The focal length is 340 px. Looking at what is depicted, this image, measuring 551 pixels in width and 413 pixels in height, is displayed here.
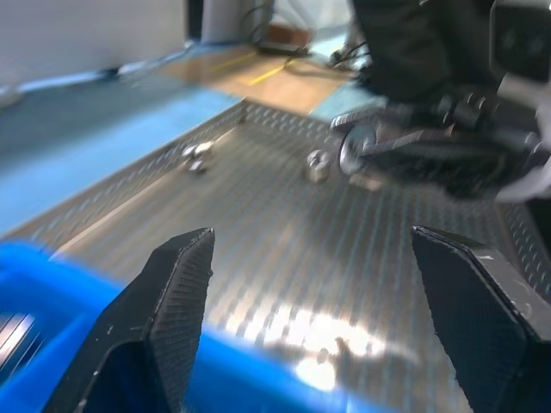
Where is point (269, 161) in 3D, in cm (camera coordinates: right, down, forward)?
(-0.7, -6.2, 44.8)

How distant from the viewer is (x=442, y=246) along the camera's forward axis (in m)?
0.085

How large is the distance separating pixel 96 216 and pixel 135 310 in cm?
27.7

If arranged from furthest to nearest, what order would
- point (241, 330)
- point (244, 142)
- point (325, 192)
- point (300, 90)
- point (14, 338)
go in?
point (300, 90)
point (244, 142)
point (325, 192)
point (241, 330)
point (14, 338)

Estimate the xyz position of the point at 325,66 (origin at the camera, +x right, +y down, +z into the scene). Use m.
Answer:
(0.141, -0.387, 0.916)

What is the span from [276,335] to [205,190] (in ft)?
0.628

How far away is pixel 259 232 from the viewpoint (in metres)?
0.325

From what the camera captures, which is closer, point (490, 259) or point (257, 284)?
point (490, 259)

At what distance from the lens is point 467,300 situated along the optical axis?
0.240 ft

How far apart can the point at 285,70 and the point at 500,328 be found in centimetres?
87.1

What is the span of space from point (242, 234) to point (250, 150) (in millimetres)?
181

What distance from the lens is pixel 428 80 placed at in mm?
499

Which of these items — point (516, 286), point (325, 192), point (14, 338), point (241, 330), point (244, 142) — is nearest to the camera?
point (516, 286)

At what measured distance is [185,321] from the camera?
0.075 metres

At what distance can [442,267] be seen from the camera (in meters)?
0.084

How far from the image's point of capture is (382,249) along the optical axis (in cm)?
32.8

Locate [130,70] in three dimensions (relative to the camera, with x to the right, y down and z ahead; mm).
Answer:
(-292, -281, 678)

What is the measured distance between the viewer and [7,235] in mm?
240

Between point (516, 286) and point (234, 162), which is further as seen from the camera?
point (234, 162)

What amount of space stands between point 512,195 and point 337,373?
0.499 ft

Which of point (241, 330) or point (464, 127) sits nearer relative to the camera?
point (464, 127)

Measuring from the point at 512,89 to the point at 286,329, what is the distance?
0.674ft

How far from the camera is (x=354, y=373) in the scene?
0.221 m
